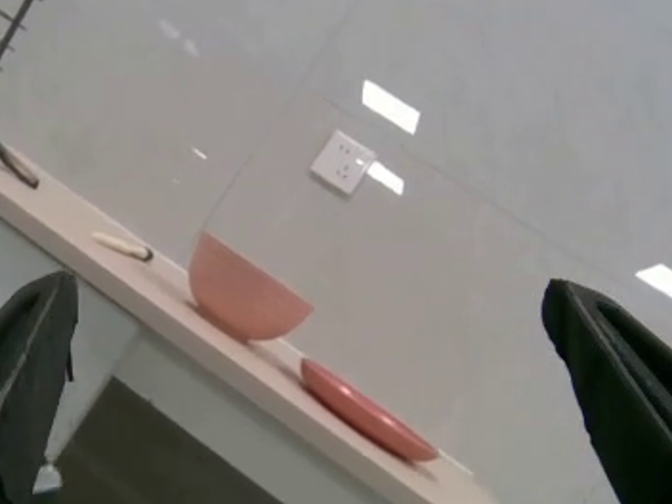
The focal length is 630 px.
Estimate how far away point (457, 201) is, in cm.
104.5
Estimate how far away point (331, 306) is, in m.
1.070
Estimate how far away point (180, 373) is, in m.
0.514
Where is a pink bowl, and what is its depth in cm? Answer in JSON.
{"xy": [247, 302], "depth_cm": 62.0}
